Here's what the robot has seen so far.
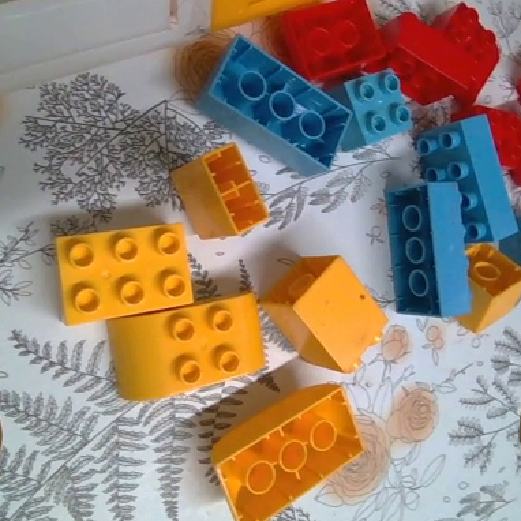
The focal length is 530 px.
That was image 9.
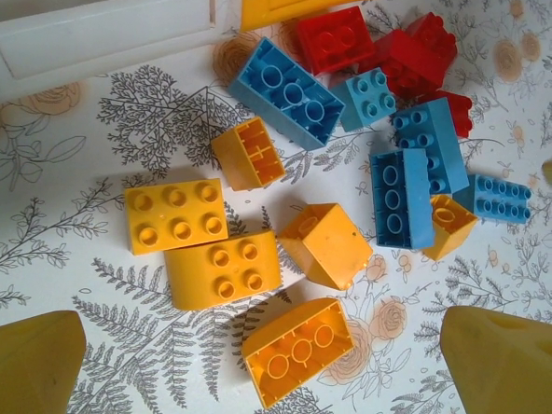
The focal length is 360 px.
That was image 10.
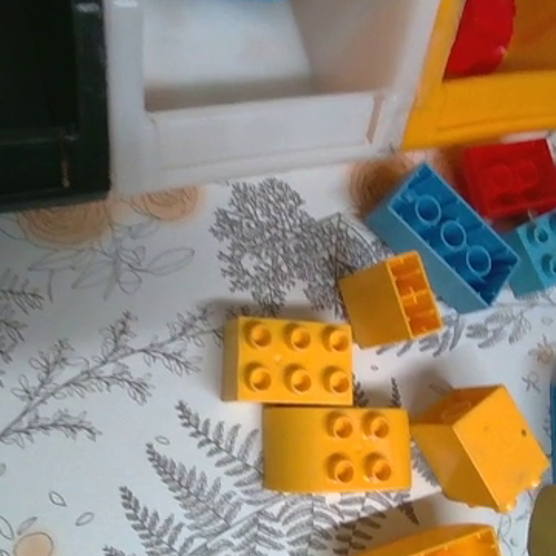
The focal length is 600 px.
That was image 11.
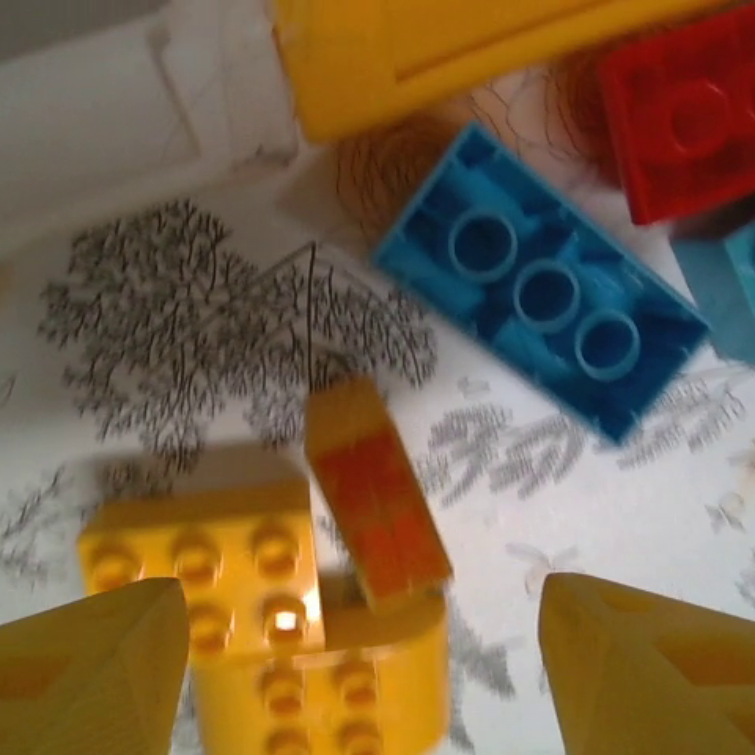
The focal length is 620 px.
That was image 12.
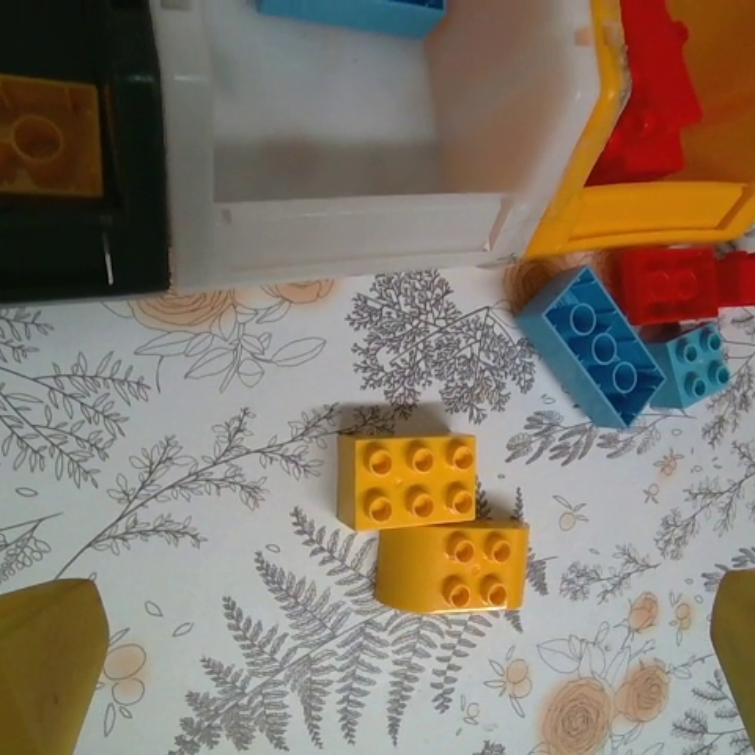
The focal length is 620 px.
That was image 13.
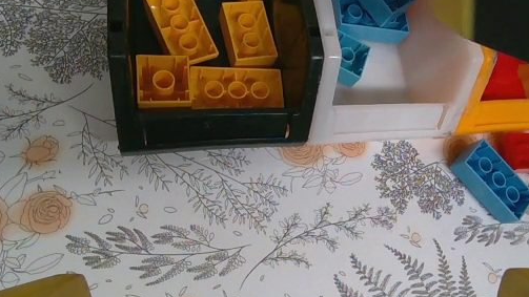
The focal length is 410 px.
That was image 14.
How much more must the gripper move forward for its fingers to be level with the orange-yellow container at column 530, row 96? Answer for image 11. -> 0.210 meters.
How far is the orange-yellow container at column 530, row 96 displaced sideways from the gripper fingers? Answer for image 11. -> 0.134 meters right.
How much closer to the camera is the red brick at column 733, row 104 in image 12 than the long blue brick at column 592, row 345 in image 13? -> 0.133 meters.
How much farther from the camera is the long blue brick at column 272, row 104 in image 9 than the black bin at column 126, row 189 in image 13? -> 0.080 meters.
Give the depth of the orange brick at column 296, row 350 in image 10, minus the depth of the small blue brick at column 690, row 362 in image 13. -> -0.066 meters.
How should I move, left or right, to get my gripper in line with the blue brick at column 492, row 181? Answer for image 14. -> Right.
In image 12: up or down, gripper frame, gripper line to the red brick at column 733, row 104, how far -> 0.068 meters up.
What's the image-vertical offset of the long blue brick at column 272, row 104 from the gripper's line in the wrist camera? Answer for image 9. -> 0.015 meters up.
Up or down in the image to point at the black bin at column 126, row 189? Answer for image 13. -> Up.
